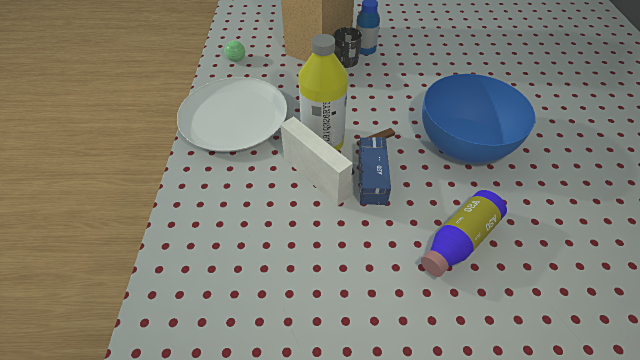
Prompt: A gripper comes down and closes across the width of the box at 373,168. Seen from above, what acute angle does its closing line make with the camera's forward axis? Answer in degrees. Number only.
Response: 88

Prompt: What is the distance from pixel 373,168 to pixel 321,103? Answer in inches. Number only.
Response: 5

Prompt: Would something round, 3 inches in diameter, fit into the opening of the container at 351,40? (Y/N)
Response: N.

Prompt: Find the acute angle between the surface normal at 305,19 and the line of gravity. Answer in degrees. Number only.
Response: 90

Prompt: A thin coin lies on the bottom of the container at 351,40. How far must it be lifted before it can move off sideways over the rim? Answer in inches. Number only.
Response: 2

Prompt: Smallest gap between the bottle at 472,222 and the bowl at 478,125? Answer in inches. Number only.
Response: 2

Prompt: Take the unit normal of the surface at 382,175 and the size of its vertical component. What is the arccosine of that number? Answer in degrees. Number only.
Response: 0

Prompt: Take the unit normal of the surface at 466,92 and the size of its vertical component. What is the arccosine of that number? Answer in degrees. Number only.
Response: 72

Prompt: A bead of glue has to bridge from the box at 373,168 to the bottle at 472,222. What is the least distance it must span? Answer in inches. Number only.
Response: 3

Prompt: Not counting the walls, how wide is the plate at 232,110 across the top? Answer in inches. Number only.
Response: 7

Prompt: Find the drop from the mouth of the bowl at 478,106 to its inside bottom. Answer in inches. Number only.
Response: 3

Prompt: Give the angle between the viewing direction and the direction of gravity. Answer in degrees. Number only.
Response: 39

